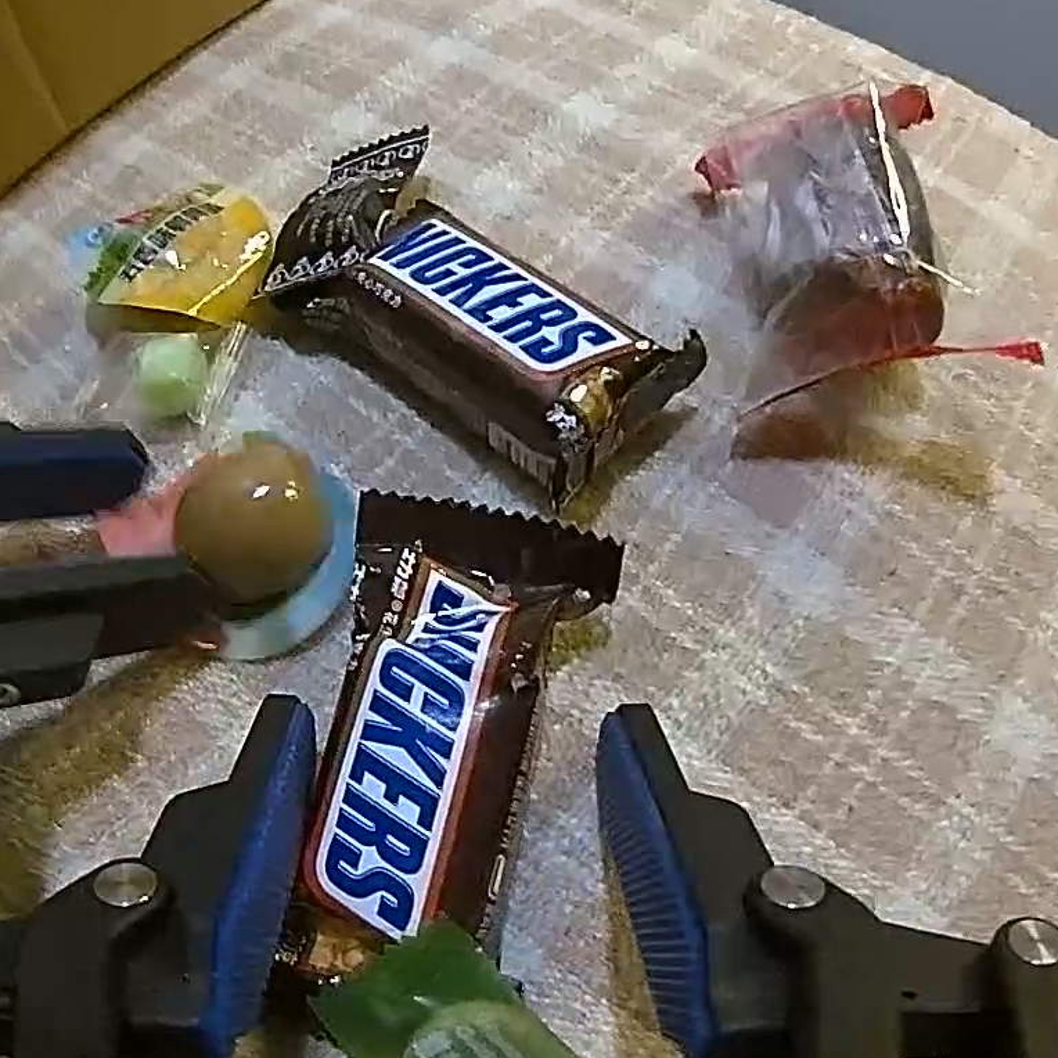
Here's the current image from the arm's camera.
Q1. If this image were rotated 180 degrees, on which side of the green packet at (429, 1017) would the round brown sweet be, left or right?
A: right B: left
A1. A

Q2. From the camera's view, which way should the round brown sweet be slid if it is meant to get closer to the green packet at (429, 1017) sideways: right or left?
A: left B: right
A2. B

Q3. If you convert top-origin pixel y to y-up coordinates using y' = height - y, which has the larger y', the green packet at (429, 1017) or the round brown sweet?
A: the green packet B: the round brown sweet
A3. B

